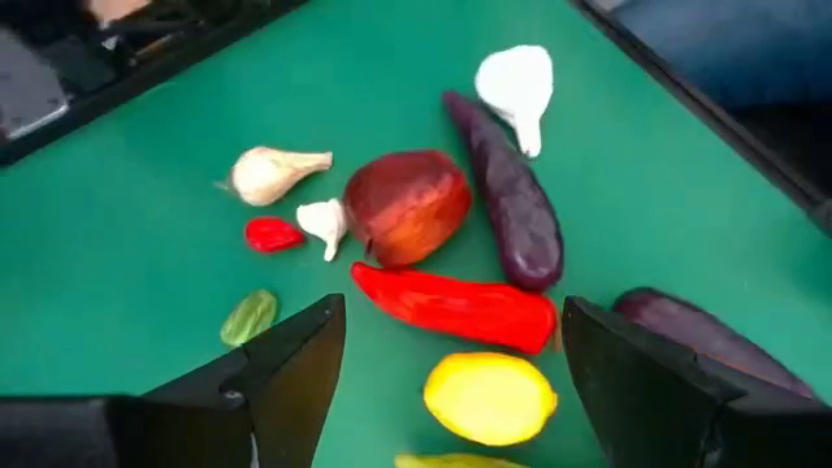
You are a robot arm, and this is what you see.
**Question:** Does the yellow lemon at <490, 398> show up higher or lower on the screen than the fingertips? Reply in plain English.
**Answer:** The yellow lemon at <490, 398> is lower in the frame.

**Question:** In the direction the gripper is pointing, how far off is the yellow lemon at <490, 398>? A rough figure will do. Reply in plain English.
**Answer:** Along where the gripper points, the separation between its tips and the yellow lemon at <490, 398> is 7 cm.

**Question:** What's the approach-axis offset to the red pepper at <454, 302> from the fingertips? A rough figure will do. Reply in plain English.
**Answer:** Ignoring sideways offset, the red pepper at <454, 302> is ahead of the fingertips along the tool axis by 12 cm.

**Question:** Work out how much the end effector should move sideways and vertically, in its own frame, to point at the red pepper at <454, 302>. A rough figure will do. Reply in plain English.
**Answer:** Aligning the claw with the red pepper at <454, 302> in gripper coordinates takes 1 cm right and 6 cm down.

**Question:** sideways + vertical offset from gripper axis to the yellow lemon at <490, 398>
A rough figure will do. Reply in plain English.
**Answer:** Aligning the claw with the yellow lemon at <490, 398> in the gripper's frame takes 3 cm right and 9 cm down.

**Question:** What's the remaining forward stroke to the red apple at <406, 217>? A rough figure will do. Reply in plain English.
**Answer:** Moving straight along its axis, the tool tip reaches the level of the red apple at <406, 217> after 13 cm.

